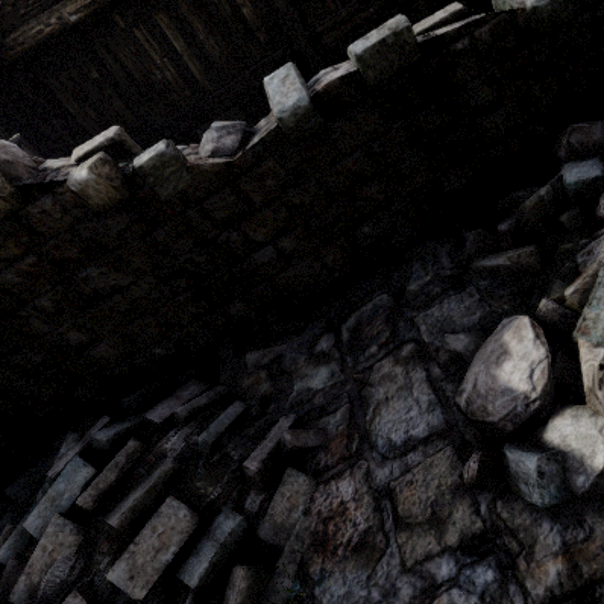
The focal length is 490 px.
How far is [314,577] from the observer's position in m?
4.12

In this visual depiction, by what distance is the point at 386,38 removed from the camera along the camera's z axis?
389cm

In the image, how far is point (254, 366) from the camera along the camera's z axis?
5.90 meters

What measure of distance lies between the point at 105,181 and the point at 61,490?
307cm

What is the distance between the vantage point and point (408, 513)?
13.1 ft

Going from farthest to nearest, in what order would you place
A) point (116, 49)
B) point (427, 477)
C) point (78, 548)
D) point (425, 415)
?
point (116, 49) > point (78, 548) > point (425, 415) > point (427, 477)

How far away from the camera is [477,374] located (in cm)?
396

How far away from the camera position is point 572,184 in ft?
13.8

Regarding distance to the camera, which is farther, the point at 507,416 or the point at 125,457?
the point at 125,457

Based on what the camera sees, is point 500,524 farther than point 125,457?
No

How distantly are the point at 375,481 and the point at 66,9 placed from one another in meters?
9.28

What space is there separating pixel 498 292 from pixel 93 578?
4.44 meters

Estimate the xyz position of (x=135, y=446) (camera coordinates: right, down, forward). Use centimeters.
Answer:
(-161, 143, 524)

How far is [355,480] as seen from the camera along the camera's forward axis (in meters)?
4.41

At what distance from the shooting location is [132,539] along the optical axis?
15.3ft

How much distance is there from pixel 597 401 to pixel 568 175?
2237 mm

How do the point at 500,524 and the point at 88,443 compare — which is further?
the point at 88,443

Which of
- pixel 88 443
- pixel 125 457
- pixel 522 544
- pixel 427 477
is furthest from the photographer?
pixel 88 443

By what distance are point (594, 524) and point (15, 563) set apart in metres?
4.90

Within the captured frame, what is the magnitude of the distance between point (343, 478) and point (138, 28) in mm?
8786

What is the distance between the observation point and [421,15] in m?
9.38

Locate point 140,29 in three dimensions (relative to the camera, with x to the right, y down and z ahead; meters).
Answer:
(-2.91, -5.05, 9.15)

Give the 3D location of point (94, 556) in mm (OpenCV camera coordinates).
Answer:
(-1766, 2217, 4715)
